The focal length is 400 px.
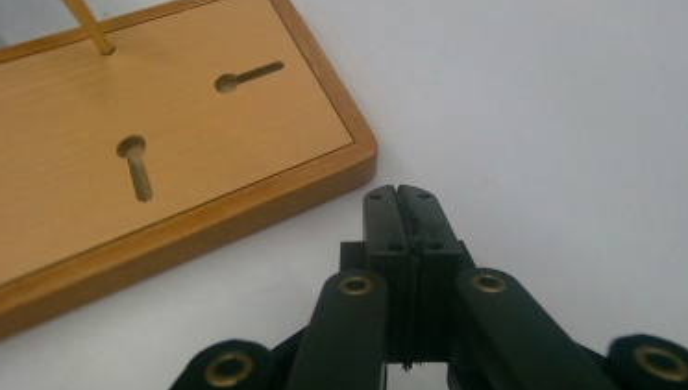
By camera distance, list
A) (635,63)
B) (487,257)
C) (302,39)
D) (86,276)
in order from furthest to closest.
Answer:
(635,63)
(302,39)
(487,257)
(86,276)

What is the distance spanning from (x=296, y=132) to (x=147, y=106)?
0.206ft

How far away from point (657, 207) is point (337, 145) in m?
0.140

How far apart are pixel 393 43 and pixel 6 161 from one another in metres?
0.176

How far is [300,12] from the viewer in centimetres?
22.2

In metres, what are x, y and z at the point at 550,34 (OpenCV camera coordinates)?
(0.114, -0.089, 0.215)

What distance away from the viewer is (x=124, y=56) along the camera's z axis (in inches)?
7.06

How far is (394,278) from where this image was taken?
0.075 metres

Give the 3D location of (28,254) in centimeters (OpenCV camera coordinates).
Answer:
(-10.5, 2.0, 13.9)

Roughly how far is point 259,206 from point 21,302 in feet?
0.261

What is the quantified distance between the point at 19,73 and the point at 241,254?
12.4 centimetres

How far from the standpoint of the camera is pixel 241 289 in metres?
0.153

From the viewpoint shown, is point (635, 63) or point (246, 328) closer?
point (246, 328)

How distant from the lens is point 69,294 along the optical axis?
0.139m

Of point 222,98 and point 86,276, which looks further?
point 222,98

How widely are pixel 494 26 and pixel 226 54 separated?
0.474 feet

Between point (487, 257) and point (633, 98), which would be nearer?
point (487, 257)

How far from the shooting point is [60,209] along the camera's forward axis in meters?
0.146

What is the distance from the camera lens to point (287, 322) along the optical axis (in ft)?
0.482

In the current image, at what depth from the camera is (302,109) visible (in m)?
0.165

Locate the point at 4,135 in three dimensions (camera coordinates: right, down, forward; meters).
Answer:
(-0.131, -0.023, 0.160)

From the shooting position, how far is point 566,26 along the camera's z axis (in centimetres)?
21.8

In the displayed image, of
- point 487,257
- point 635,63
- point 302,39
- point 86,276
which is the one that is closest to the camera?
point 86,276
